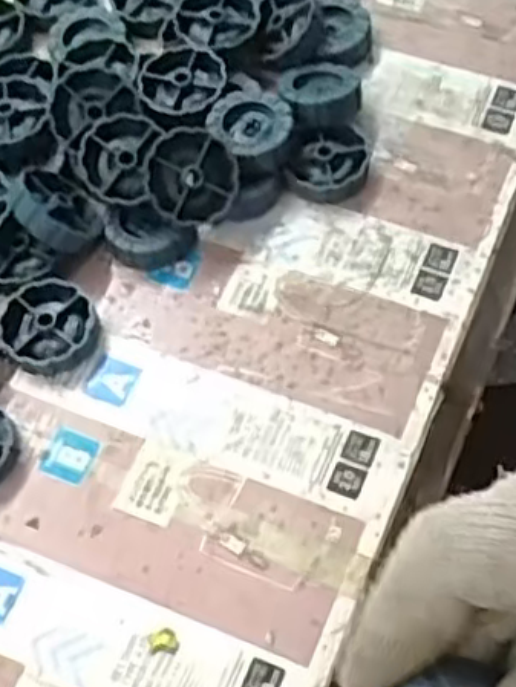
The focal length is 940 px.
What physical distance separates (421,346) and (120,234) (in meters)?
0.14

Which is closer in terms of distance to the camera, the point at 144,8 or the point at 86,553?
the point at 86,553

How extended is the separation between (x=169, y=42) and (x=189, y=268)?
116 mm

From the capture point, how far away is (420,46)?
46.0 centimetres

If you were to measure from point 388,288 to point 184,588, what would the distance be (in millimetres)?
152

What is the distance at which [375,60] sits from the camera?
1.496 feet

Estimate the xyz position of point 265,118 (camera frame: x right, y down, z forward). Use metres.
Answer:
(0.004, -0.099, 0.420)

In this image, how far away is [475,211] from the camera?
41.3 centimetres

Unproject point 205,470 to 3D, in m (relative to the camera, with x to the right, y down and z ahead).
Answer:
(-0.020, 0.050, 0.367)

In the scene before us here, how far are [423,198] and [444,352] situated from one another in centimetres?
7.8

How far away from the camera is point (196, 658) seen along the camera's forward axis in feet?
1.09

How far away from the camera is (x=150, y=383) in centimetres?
38.9

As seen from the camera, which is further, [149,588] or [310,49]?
[310,49]

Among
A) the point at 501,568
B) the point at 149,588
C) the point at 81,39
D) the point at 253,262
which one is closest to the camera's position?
the point at 501,568

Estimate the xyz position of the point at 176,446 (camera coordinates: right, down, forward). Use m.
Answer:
(-0.032, 0.041, 0.374)

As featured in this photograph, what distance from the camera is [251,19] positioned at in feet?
1.47

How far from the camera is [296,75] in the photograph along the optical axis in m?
0.44

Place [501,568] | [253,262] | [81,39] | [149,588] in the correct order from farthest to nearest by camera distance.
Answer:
[81,39], [253,262], [149,588], [501,568]

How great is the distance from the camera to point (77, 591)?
0.35m

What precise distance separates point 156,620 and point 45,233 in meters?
0.16

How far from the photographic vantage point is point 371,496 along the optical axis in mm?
356

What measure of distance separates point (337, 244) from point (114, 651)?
0.636 ft

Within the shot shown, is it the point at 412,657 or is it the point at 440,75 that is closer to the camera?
the point at 412,657
